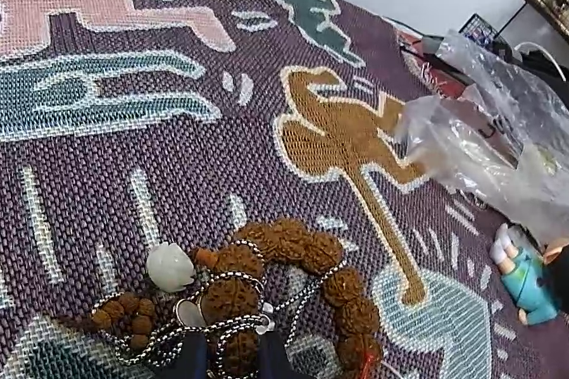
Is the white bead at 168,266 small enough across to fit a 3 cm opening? Yes
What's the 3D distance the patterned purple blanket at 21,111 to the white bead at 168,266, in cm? ~10.8 cm
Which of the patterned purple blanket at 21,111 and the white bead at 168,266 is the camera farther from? The patterned purple blanket
